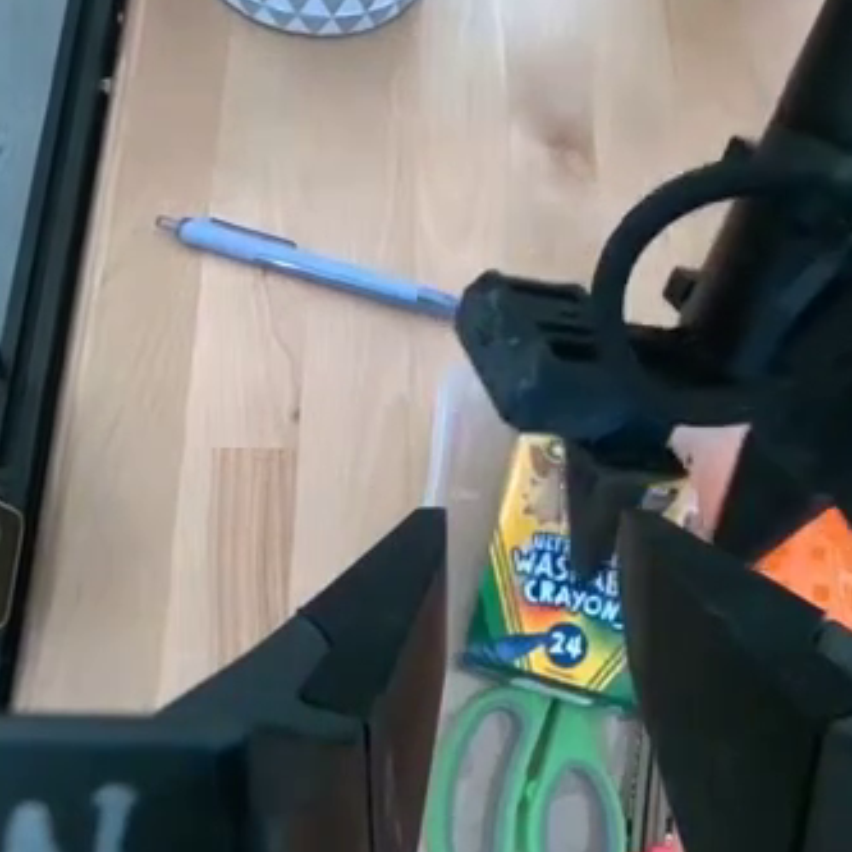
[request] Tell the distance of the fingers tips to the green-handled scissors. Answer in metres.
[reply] ~0.238m
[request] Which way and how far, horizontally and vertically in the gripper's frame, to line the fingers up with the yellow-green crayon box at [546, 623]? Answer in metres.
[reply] 0.022m right, then 0.122m down
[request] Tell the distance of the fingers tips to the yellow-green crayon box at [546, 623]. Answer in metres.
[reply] ~0.206m
